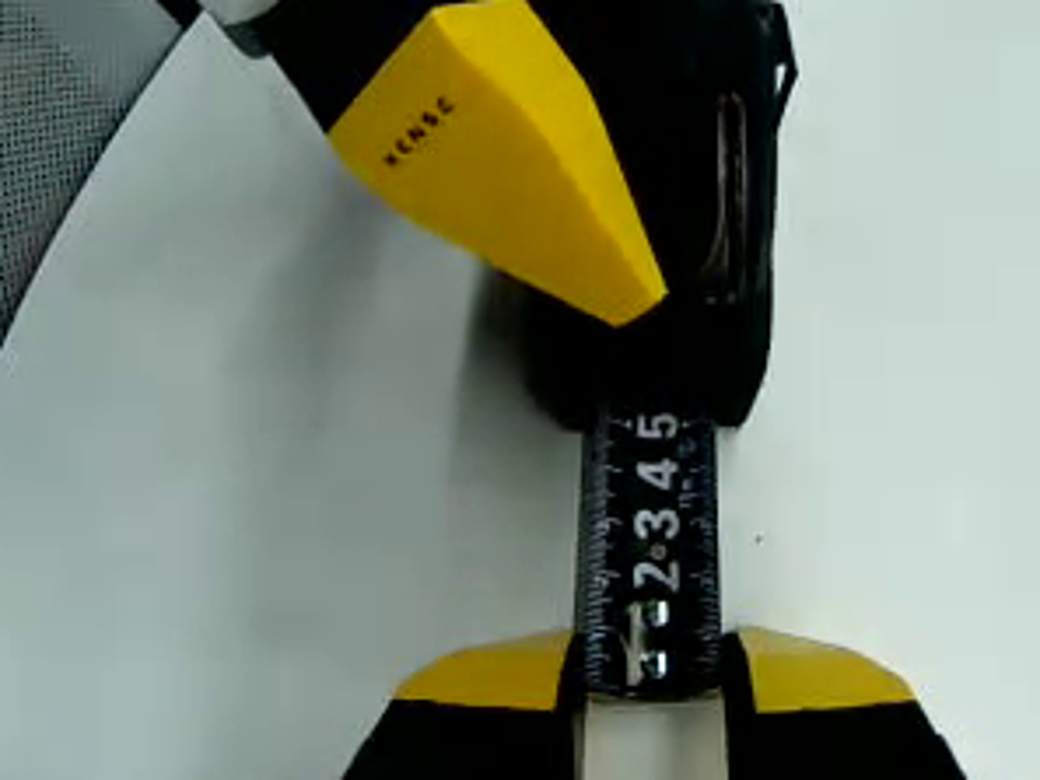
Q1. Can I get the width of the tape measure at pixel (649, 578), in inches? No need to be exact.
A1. 1 in.

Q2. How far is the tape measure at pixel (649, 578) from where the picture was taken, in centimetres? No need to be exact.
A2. 11 cm.

